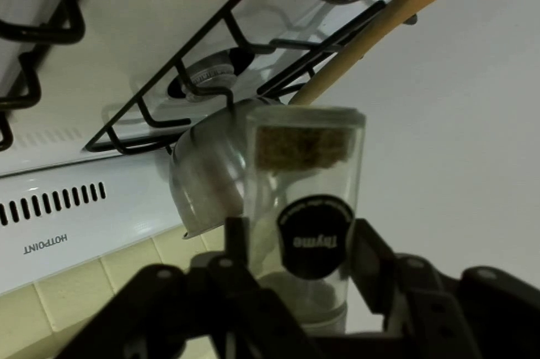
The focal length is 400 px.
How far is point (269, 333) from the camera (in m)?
0.087
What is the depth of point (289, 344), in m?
0.083
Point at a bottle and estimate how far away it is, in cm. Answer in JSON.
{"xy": [303, 138], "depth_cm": 13.5}
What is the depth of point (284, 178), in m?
0.140
